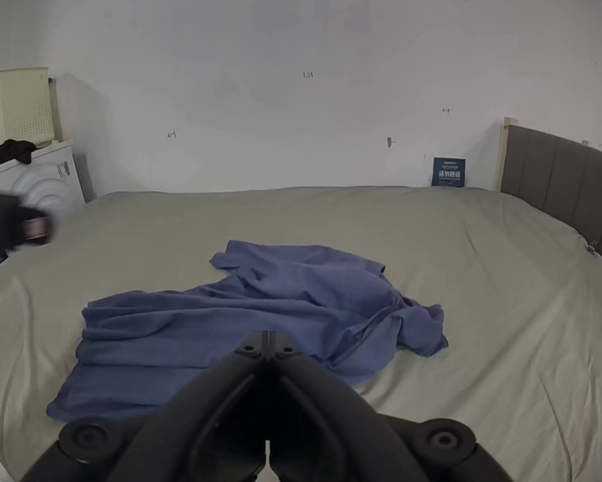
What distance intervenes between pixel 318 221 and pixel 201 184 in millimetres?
677

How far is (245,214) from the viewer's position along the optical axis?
806 mm

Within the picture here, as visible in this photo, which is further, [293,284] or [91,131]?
[91,131]

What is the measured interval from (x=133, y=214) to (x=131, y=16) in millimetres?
987

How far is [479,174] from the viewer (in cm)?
105.3

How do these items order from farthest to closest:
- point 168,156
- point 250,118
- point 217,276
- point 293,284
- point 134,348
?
1. point 168,156
2. point 250,118
3. point 217,276
4. point 293,284
5. point 134,348

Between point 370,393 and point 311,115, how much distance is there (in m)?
0.984

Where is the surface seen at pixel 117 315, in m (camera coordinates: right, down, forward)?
(-0.336, 0.146, 0.385)

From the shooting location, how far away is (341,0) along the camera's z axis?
72.8 cm

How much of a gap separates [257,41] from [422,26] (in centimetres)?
71.4

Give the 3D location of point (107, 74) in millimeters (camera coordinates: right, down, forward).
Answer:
(-955, -832, 848)

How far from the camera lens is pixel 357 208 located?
0.824 m

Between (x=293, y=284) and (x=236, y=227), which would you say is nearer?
(x=293, y=284)

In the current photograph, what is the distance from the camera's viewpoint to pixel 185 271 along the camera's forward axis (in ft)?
1.718

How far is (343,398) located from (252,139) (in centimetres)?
109.4

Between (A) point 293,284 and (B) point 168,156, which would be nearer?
(A) point 293,284

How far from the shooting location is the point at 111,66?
83.2 centimetres

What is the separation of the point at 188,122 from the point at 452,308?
3.829 feet

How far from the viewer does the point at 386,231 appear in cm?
67.2

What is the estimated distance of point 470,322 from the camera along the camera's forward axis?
37.5 cm

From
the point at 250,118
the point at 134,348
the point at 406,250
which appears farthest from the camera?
the point at 250,118

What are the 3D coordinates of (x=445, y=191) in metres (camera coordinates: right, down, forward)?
(0.605, -0.191, 0.956)

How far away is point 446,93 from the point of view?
0.893 meters
